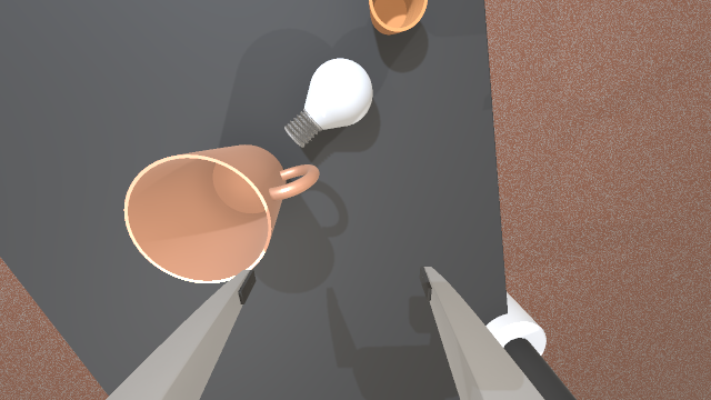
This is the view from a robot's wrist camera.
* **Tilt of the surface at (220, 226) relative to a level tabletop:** 86 deg
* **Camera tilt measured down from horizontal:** 71 deg
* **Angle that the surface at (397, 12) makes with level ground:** 0 deg
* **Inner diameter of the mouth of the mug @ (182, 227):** 8.9 cm
